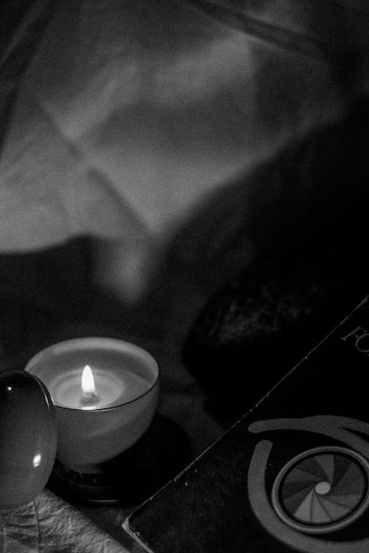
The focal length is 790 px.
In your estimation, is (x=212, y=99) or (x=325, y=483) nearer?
(x=325, y=483)

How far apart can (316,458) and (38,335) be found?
1.00 ft

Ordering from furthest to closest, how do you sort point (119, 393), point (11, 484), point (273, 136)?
point (273, 136) > point (119, 393) > point (11, 484)

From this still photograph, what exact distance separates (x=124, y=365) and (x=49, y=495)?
0.12 metres

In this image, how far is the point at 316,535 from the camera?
53 centimetres

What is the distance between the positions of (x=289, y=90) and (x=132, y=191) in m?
0.17

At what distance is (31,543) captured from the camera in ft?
1.87

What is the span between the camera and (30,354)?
29.0 inches

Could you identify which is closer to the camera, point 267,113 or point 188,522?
point 188,522

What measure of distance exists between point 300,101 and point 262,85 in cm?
4

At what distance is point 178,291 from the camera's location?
779mm

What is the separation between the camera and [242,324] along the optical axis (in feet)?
2.30

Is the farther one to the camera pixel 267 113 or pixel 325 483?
pixel 267 113

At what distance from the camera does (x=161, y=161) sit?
736mm

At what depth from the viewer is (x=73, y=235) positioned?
74 cm

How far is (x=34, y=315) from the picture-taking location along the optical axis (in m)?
0.75

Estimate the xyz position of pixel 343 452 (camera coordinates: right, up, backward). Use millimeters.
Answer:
(115, -127, -568)

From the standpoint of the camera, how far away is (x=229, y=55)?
713 mm

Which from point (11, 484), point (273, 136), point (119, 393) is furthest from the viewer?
point (273, 136)

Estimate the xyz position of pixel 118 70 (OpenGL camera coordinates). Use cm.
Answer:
(-6, 18, -69)

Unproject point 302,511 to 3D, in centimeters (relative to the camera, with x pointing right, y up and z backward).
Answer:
(8, -16, -54)

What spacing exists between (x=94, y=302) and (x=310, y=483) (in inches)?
11.9

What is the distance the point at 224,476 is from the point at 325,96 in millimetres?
370
